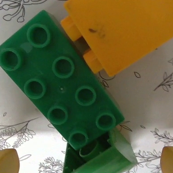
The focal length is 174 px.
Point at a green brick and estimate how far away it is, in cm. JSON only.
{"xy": [58, 79], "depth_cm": 7.8}
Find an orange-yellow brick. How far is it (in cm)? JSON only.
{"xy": [131, 23], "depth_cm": 6.1}
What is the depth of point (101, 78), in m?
0.100
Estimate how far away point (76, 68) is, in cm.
7.7
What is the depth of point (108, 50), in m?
0.064
